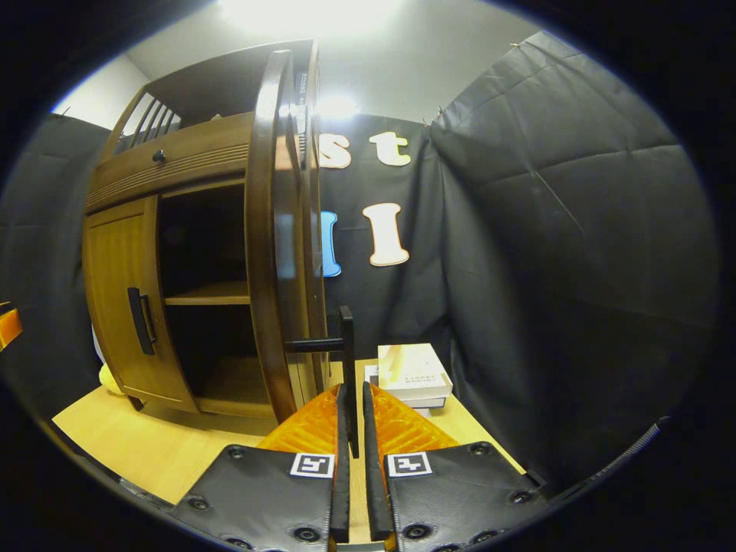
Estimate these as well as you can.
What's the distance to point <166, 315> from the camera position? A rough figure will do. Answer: 34 centimetres
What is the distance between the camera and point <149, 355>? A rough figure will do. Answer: 33 centimetres
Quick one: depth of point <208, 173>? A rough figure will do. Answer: 32 centimetres
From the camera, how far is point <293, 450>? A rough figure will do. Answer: 7 centimetres
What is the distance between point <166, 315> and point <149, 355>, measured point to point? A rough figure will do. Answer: 12 centimetres
